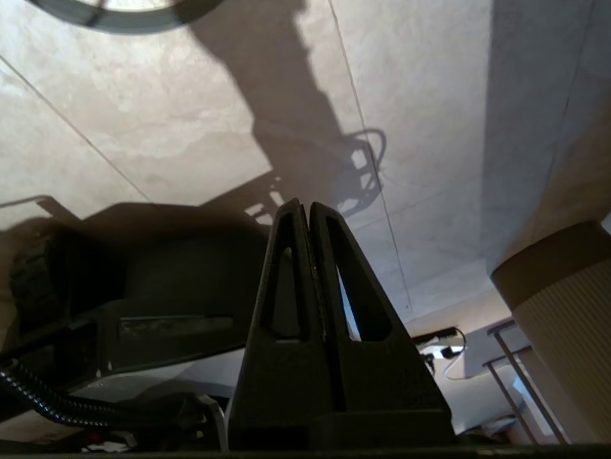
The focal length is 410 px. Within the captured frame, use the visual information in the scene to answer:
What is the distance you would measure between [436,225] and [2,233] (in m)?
0.703

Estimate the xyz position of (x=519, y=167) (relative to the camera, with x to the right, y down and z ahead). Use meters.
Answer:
(0.365, -0.105, 0.723)

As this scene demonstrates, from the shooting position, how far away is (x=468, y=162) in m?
0.674

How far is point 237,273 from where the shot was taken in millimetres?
533

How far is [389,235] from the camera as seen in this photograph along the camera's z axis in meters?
0.773

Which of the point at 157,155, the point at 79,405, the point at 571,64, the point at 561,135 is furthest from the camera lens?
the point at 561,135

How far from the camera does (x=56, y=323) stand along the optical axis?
428 millimetres

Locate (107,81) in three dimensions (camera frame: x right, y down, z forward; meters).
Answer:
(-0.201, -0.149, 0.401)

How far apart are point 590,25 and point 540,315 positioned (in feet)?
1.983

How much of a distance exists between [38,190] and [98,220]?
0.085 metres

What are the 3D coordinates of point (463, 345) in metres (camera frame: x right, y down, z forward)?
(0.504, 0.370, 1.345)

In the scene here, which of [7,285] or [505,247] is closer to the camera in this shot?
[7,285]

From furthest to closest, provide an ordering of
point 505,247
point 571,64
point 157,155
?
1. point 505,247
2. point 571,64
3. point 157,155

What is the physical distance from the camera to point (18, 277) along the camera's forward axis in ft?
1.482

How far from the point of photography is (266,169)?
1.834 ft

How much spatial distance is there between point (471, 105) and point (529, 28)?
0.353ft

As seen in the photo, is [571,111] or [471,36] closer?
[471,36]

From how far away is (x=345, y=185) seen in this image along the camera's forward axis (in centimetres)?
63.2

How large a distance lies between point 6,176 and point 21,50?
16.2 cm

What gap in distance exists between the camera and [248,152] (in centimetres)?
52.6

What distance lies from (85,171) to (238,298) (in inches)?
9.37

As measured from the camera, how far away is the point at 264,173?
22.20 inches

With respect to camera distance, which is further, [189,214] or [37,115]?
[189,214]
